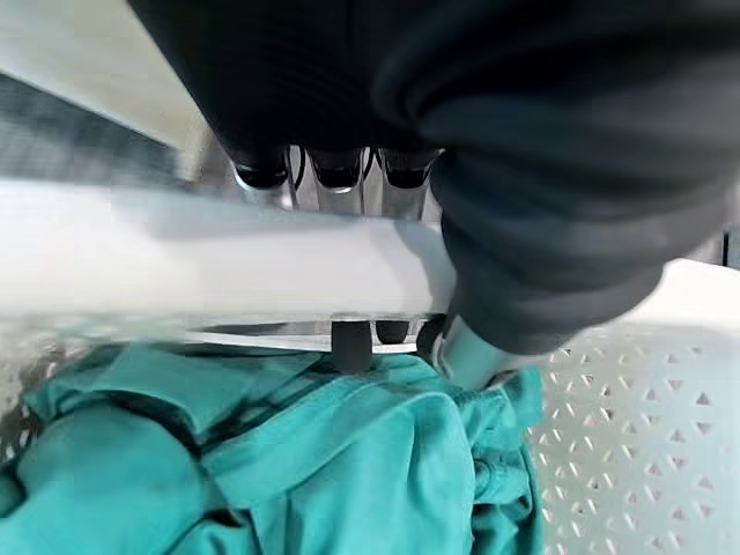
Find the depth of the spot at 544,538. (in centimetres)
It's 17.8 centimetres away.
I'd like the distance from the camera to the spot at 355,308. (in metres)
That's 0.092 metres.
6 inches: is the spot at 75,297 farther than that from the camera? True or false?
false
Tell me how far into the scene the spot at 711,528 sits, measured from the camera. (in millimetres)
About 135 millimetres from the camera.
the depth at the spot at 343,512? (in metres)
It's 0.120 metres away.
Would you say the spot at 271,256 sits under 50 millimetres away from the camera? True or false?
false
